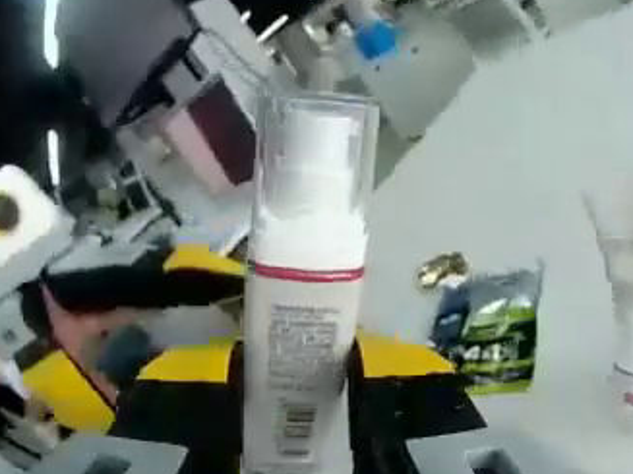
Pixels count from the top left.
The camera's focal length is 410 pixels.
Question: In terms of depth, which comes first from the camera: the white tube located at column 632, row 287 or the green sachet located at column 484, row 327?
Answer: The white tube.

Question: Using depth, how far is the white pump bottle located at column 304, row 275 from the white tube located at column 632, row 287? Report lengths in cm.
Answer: 19.2 centimetres.

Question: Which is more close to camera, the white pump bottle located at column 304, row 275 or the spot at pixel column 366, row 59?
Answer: The white pump bottle located at column 304, row 275.

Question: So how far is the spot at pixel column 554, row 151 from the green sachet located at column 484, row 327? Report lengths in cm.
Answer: 32.1 centimetres.

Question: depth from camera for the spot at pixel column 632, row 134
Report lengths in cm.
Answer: 42.0 centimetres.

